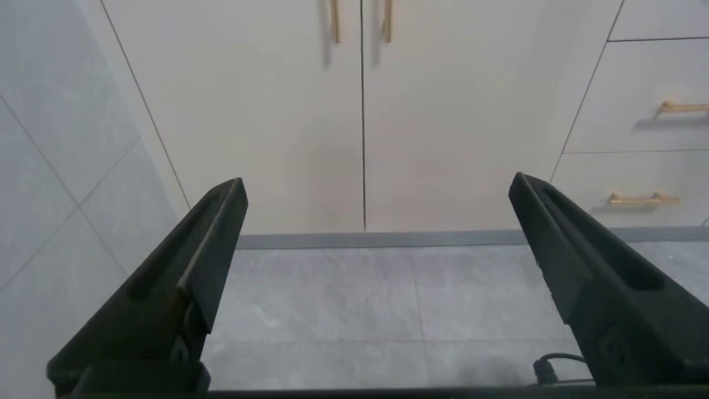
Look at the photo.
Input: what depth is the spot at (124, 41) at
[meters] Format: JSON
Output: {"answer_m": 0.60}
Input: distance from camera to the spot at (455, 360)? [meters] Format: JSON
Output: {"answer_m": 0.80}
Input: What is the distance between the camera and the spot at (271, 140)? [meters] Format: JSON
Output: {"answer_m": 0.74}
Input: Work out how far the spot at (105, 196) is from the spot at (124, 41). [meters] Format: JSON
Output: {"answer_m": 0.27}
